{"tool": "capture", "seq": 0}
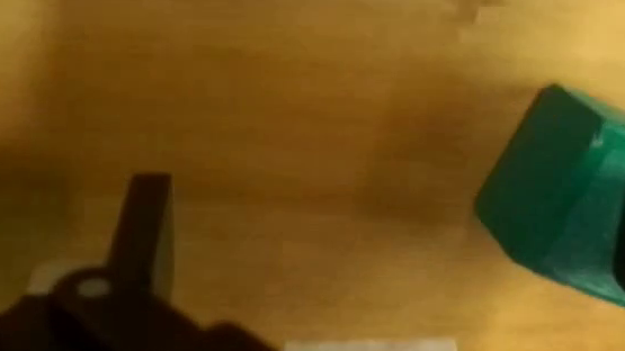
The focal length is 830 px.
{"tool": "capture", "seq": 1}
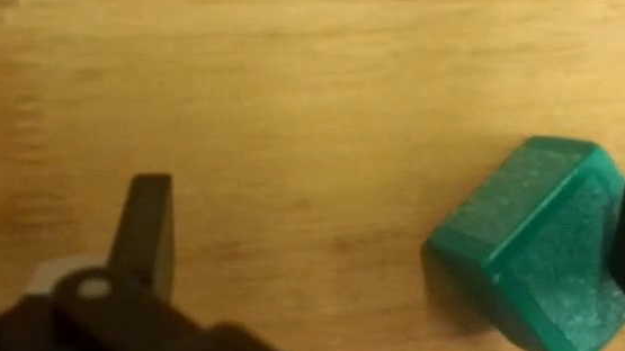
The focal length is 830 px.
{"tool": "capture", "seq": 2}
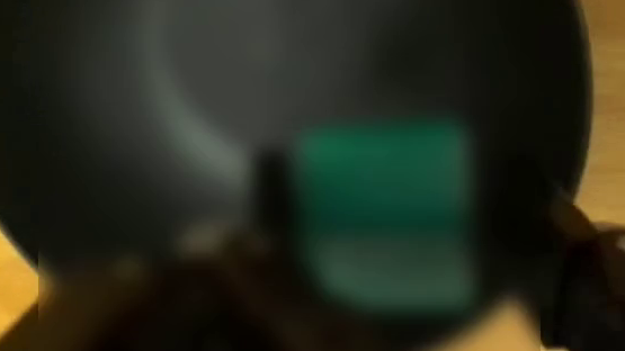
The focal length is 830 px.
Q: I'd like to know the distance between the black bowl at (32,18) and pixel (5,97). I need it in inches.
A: 1.0 inches
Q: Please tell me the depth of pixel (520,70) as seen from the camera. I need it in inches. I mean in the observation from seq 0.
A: 6.8 inches
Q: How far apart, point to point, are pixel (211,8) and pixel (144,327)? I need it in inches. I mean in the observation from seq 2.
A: 6.5 inches
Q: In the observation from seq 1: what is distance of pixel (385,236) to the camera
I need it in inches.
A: 7.2 inches
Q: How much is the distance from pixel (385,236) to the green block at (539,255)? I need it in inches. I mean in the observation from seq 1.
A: 1.3 inches
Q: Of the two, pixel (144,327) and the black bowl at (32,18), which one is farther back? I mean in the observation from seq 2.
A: the black bowl at (32,18)
